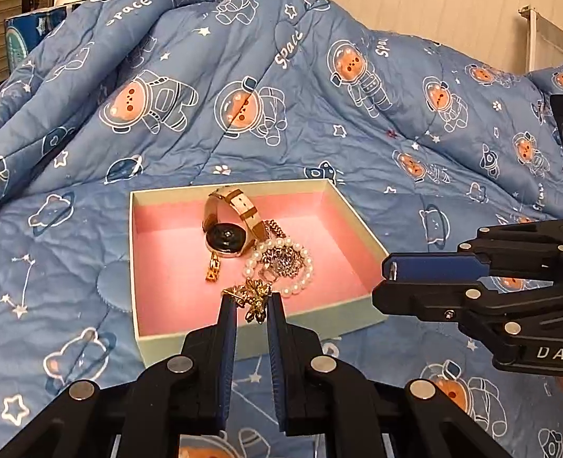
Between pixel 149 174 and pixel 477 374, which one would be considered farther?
pixel 149 174

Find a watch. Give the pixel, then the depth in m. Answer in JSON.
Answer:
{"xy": [227, 236], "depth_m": 0.295}

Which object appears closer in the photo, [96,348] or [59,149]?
[96,348]

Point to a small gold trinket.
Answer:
(253, 295)

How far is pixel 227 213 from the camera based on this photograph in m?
0.311

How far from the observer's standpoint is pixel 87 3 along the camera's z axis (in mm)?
327

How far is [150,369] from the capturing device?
7.4 cm

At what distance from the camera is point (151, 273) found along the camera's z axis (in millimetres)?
257

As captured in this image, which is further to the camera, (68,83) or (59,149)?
(59,149)

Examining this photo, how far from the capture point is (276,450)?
167 millimetres

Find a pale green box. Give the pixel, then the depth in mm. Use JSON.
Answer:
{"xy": [254, 345], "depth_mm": 206}

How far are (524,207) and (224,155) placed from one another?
0.585 m

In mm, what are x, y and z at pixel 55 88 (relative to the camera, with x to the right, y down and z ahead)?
(-244, -154, 264)

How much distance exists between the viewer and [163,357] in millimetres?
178

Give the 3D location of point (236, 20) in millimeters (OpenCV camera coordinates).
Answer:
(-52, -263, 343)

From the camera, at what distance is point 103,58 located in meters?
0.298

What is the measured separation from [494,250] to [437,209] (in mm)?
259

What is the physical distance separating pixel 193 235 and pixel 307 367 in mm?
240

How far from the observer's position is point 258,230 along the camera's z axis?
0.882ft

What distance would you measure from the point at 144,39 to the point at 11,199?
0.274 m
